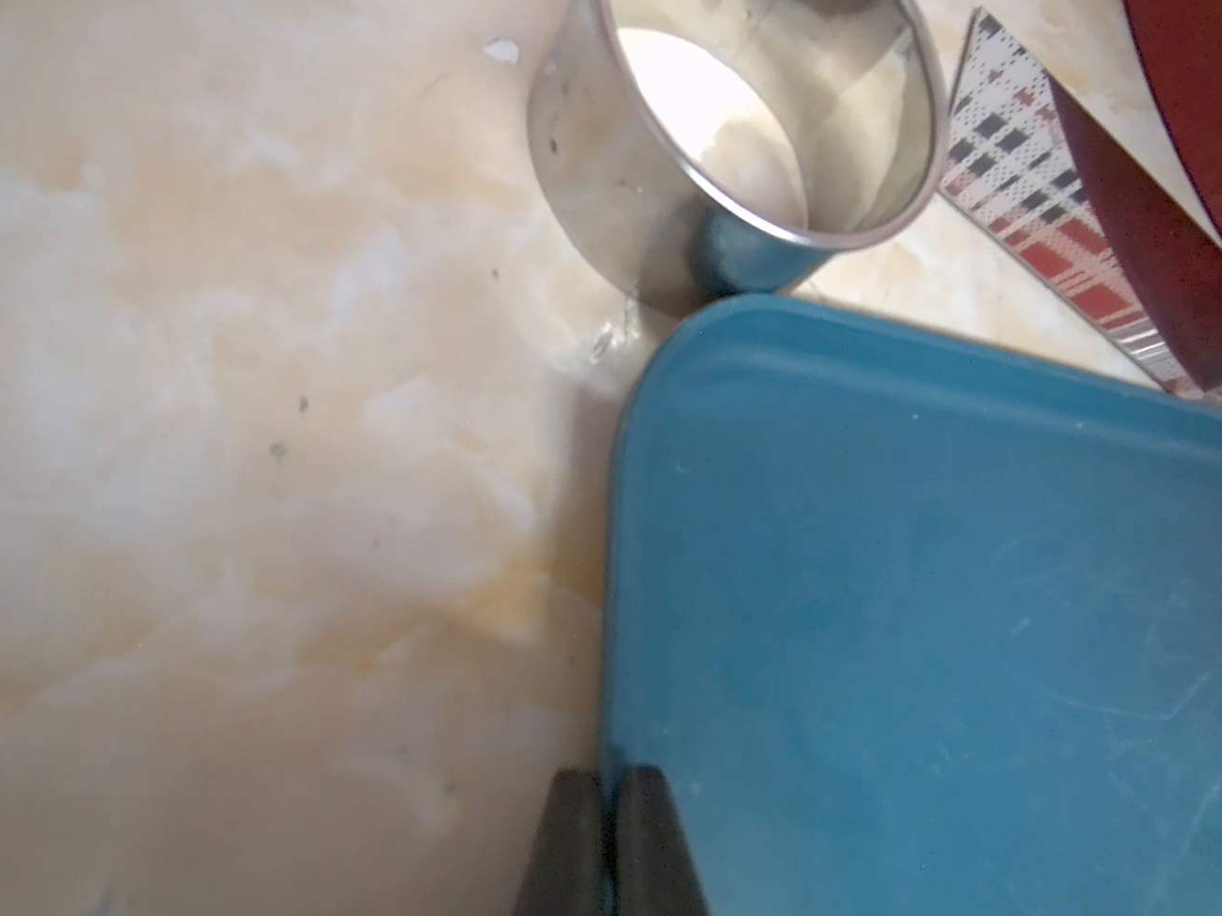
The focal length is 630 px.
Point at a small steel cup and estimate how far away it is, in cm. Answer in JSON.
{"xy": [745, 4], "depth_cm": 13.3}
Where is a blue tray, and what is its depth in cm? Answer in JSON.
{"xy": [1021, 619], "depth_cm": 13.9}
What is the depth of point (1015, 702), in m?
0.13
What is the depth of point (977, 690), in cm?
13.0
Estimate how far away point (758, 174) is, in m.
0.14
